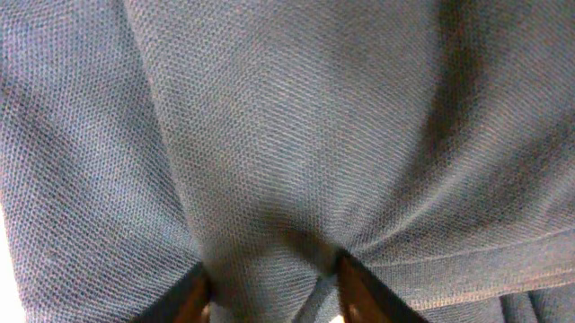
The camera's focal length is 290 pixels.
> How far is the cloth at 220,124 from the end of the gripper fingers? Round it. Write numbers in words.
Five centimetres.
